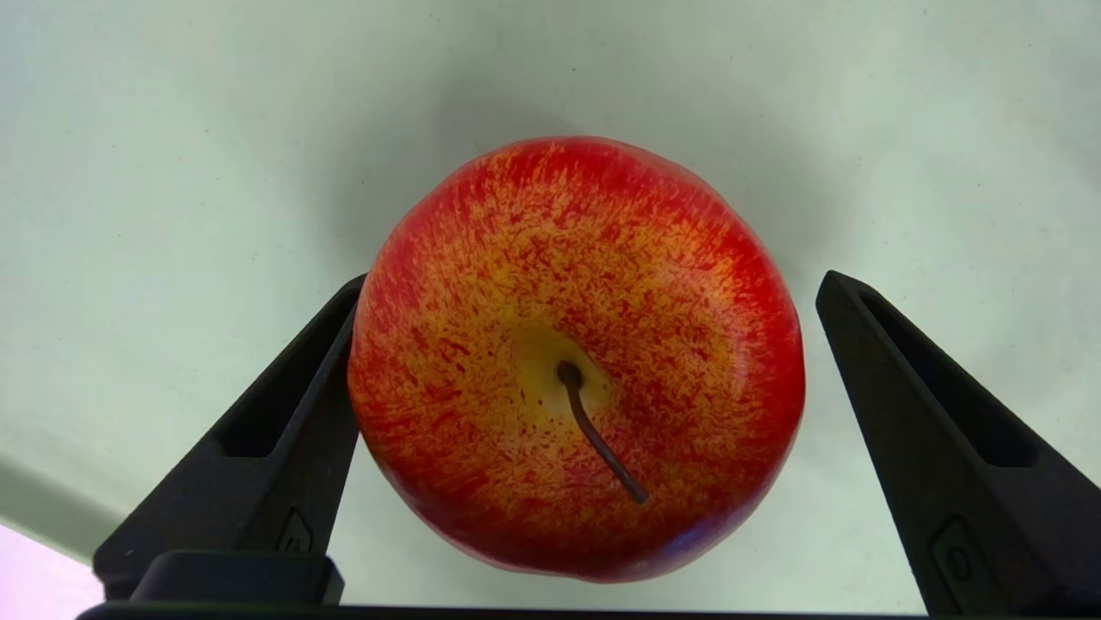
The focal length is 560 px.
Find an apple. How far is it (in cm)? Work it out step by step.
Pixel: (575, 364)
Edges: (430, 193), (724, 536)
Span in pixels = sqrt((724 - 430)**2 + (536 - 193)**2) = 452 px
Physical span ~ 7.0 cm
Depth = focal length * physical span / span in pixels = 560 * 7.0 / 452 = 8.7 cm
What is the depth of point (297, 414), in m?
0.081
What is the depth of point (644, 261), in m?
0.076
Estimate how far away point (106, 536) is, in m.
0.165
